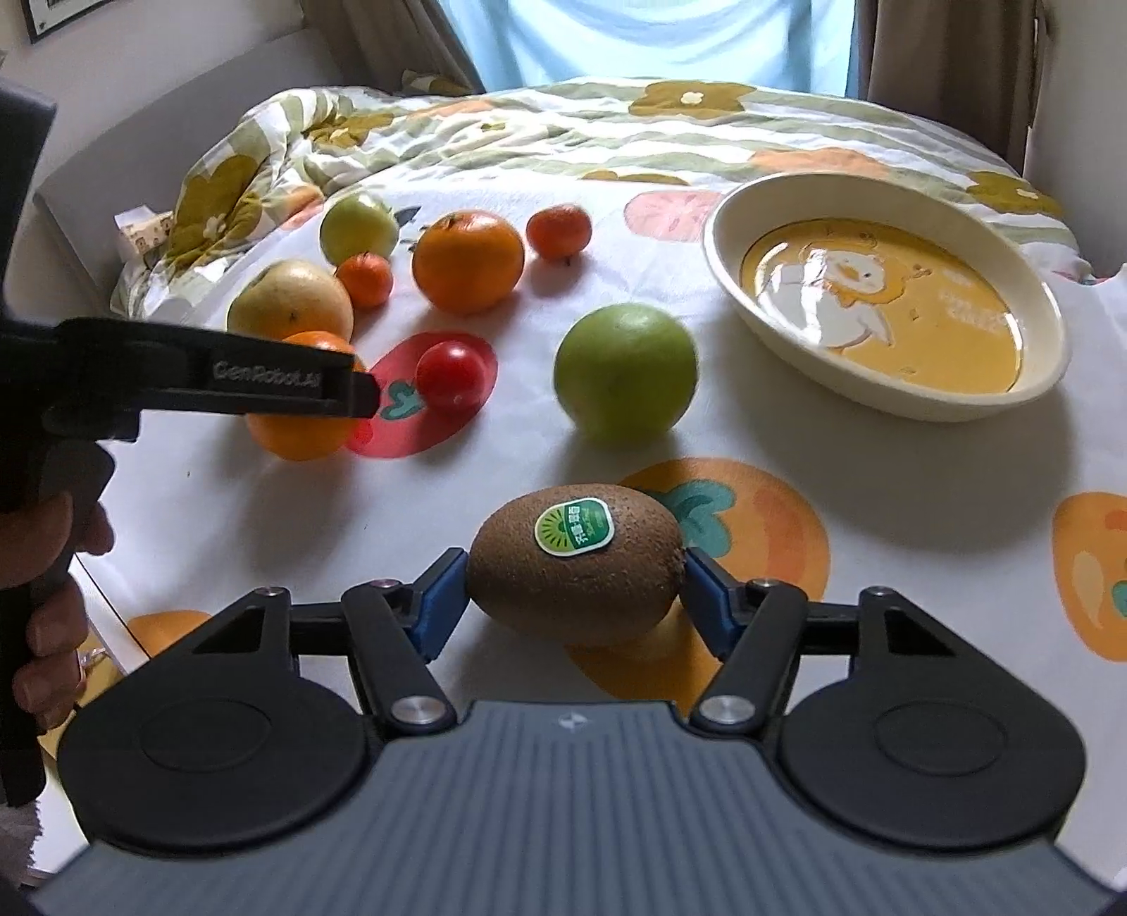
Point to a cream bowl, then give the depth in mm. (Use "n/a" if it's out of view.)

column 726, row 233, 250 mm

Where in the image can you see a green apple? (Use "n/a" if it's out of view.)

column 625, row 373

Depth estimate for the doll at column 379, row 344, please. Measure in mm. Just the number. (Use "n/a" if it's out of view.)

n/a

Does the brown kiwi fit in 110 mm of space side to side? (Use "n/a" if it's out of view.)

yes

